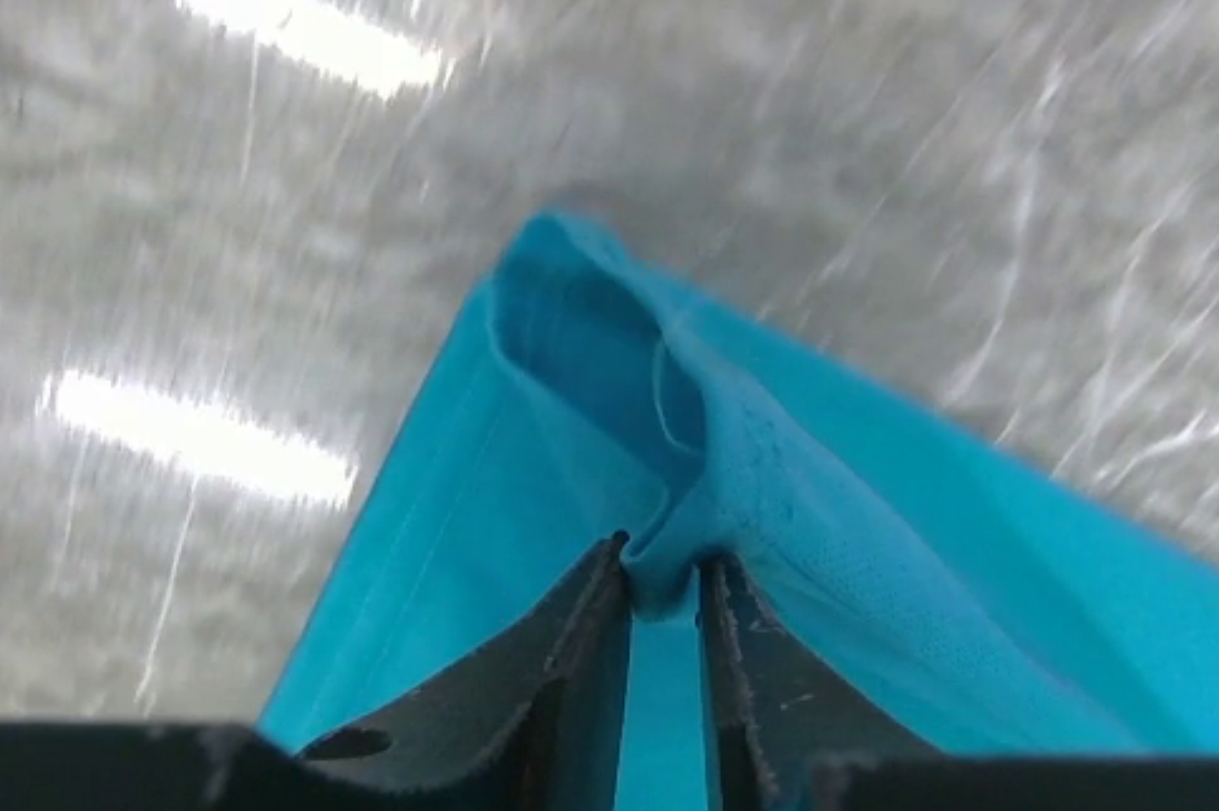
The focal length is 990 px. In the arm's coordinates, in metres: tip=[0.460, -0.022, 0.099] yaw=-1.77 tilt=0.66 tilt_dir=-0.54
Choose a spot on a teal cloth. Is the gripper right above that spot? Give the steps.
Teal cloth: pixel (595, 401)
Spot straight below the gripper: (596, 444)
Gap right in the picture ~ 0.000 m
Gap up in the picture ~ 0.009 m
Picture right, in the arm's axes = (cos(yaw), sin(yaw)) = (cos(-1.77), sin(-1.77)) = (-0.198, -0.980)
Picture up, in the arm's axes = (-sin(yaw), cos(yaw)) = (0.980, -0.198)
Move = gap right * picture right + gap up * picture up = 0.000 * (-0.198, -0.980) + 0.009 * (0.980, -0.198) = (0.009, -0.002) m
New position = tip + move = (0.460, -0.022) + (0.009, -0.002) = (0.469, -0.024) m
Distance to move = sqrt(0.009**2 + (-0.002)**2) = 0.009 m
Lined up (within 0.02 m)? 0.009 < 0.02, so yes
